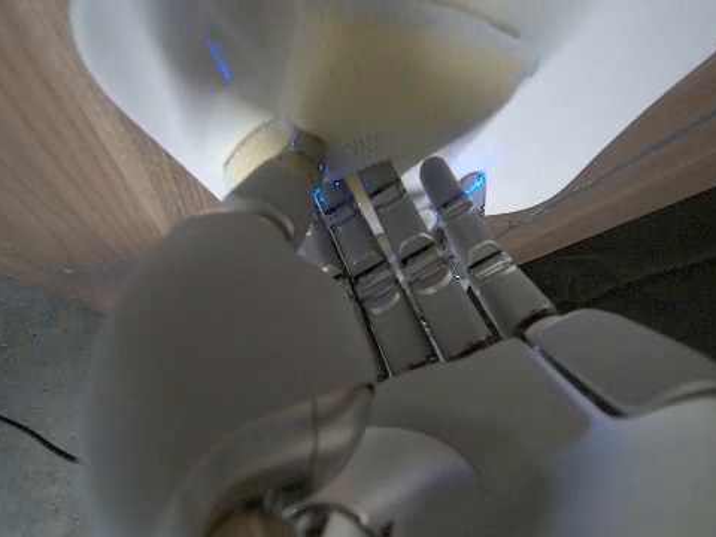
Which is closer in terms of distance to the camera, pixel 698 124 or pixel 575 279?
pixel 698 124

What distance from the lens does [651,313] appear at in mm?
510

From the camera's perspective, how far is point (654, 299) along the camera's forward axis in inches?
19.78

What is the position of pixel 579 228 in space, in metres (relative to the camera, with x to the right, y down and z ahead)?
(0.255, -0.041, 0.372)

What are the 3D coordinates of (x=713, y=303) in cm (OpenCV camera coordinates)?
(48.6, 4.4, 43.3)

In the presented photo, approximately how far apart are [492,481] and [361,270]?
0.066 meters

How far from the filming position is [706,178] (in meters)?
0.286

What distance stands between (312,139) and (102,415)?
8.7 centimetres

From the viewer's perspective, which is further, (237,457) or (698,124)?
(698,124)

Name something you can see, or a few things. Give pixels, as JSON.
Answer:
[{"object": "pale yellow sponge", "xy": [400, 78]}]

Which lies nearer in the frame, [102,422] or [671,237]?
[102,422]

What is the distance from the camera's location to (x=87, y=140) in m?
0.152

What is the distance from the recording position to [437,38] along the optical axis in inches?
3.90

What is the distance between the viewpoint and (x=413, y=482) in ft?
0.167

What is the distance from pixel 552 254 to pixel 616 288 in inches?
6.27

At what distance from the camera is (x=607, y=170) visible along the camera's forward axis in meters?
0.233

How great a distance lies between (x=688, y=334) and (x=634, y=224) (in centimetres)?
17.9

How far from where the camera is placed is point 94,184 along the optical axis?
0.180m
